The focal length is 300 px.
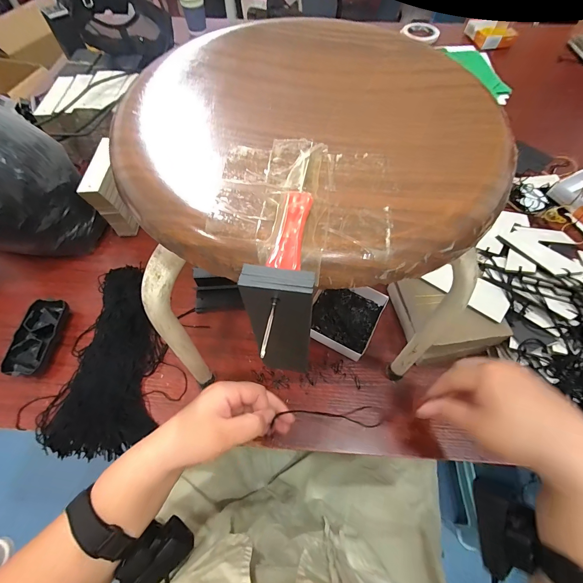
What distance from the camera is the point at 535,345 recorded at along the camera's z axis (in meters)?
0.360

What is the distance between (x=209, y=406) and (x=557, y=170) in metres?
0.793

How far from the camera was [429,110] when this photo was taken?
22.8 cm

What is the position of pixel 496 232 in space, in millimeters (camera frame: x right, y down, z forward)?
(323, -92, 481)

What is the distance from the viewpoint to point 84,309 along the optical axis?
0.478 m

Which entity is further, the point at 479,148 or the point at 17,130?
the point at 17,130

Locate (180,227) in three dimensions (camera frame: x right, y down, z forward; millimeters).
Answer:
(-61, -35, 167)

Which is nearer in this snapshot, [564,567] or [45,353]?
[564,567]

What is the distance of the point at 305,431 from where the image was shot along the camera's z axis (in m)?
0.392

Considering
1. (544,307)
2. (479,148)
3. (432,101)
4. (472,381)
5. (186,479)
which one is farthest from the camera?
(186,479)

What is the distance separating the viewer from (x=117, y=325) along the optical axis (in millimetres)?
431

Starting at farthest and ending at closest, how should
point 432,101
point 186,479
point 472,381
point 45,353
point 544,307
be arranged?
point 186,479 > point 45,353 > point 544,307 > point 472,381 > point 432,101

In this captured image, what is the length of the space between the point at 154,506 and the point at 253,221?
290mm

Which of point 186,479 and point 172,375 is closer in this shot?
point 172,375

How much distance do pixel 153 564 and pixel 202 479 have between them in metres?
0.217

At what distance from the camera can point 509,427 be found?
0.237m

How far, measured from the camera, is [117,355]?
1.373 feet

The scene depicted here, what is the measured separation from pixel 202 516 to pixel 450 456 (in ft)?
1.160

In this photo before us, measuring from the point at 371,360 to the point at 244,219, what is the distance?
0.327 m

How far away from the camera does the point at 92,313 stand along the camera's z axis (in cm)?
47.3

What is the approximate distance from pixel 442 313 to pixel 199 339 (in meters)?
0.327

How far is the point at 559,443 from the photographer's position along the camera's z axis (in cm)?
21.4

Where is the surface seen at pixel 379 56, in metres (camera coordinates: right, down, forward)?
(0.075, -0.201, 0.261)
